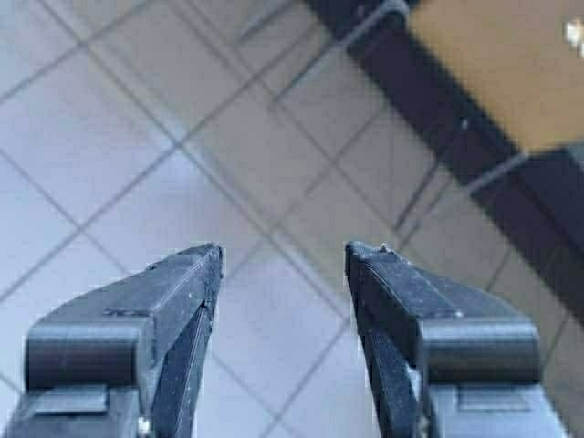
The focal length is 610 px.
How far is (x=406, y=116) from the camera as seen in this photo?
1591mm

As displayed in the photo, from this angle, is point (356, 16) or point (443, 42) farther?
point (356, 16)

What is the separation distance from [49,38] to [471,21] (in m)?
0.831

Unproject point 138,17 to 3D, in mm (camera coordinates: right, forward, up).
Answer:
(-341, 1329, 481)

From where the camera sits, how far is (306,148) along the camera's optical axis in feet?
4.727

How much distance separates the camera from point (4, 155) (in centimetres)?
116.6

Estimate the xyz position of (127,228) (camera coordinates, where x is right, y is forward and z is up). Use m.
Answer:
(-0.338, 1.231, 0.017)

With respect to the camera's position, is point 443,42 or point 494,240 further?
point 494,240

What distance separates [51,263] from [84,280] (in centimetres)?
6.9

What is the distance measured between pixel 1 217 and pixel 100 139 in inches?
9.75

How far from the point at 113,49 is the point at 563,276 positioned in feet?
4.310

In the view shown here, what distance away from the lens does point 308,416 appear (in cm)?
131.3

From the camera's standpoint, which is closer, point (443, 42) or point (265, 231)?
point (443, 42)

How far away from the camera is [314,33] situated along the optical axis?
151.6 cm

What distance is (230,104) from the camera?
1382mm

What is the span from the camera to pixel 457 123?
1.630 meters

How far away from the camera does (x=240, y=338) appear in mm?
1282

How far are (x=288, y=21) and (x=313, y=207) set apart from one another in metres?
0.472

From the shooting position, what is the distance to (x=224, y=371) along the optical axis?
1.253 meters

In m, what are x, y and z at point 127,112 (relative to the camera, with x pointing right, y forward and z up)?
(-0.351, 1.279, 0.262)

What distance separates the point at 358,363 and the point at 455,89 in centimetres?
74.5
